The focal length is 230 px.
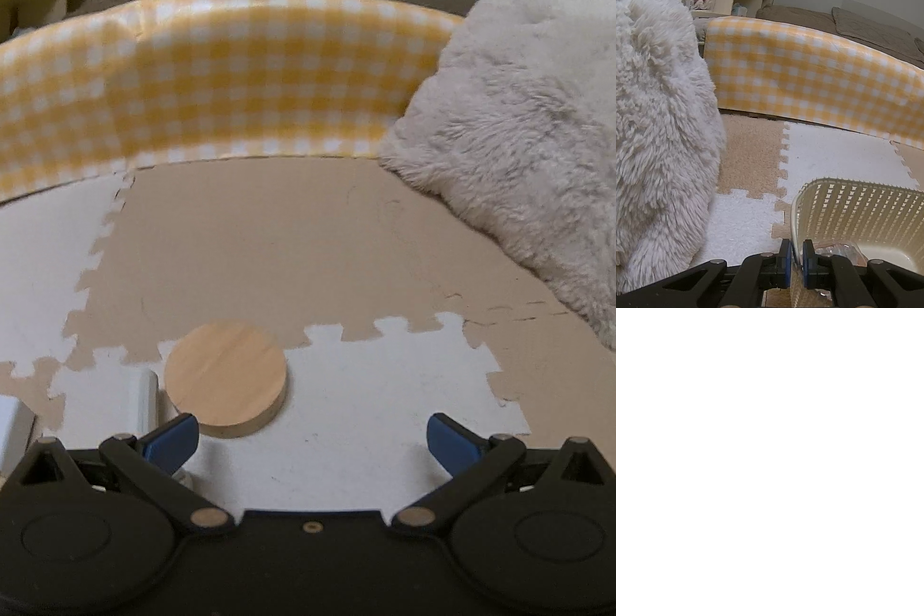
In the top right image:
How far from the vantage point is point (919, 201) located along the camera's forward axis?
22.3 cm

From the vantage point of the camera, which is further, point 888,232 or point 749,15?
point 749,15

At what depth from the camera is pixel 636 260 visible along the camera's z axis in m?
0.152

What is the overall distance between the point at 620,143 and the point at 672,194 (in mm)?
70

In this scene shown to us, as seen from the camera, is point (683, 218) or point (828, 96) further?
point (828, 96)

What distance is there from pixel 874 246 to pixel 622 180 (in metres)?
0.288

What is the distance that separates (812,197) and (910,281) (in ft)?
0.545

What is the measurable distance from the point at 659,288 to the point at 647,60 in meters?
0.164

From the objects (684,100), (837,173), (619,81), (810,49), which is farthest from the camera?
(810,49)

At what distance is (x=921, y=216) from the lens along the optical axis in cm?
22.9

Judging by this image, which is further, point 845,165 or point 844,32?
point 844,32

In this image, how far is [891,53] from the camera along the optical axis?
1.325 m

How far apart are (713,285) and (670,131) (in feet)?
0.483

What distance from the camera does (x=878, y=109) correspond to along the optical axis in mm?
518

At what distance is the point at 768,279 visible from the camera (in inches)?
3.55

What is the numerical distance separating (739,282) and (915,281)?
0.064 metres

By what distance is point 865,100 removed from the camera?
51.2 centimetres

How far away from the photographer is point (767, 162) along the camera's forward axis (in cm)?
40.7

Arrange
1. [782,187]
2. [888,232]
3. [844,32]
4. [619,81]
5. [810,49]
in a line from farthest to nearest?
[844,32] > [810,49] > [782,187] > [888,232] > [619,81]

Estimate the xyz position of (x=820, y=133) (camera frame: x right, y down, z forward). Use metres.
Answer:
(0.119, -0.049, 0.532)

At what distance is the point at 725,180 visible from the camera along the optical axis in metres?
0.351

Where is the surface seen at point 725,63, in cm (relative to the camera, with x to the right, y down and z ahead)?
(-10.9, -21.6, 50.3)

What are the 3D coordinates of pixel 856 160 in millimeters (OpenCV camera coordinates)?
(179, 10, 450)
